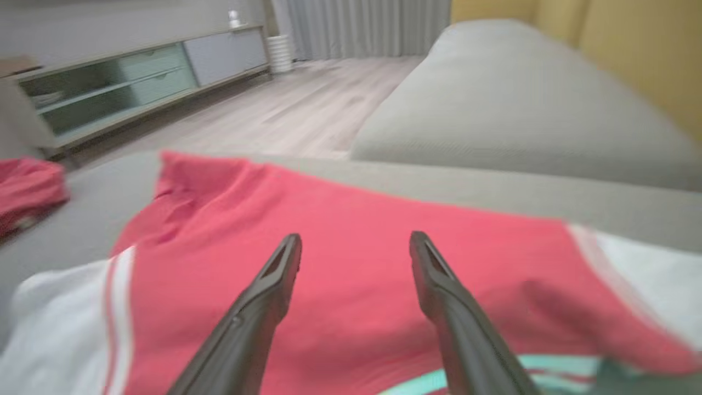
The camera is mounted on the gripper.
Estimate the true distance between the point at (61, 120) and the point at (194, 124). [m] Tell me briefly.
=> Roughly 0.713 m in a straight line.
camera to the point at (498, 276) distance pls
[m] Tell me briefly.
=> Roughly 0.162 m.
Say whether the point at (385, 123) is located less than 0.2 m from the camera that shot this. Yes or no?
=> No.
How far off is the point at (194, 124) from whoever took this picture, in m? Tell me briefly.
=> It's roughly 1.882 m from the lens.
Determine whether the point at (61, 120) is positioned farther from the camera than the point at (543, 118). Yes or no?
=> Yes.
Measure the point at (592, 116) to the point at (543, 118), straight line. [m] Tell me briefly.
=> They're about 0.075 m apart.
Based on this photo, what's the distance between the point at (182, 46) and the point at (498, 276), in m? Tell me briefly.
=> Around 2.504 m, point to point.
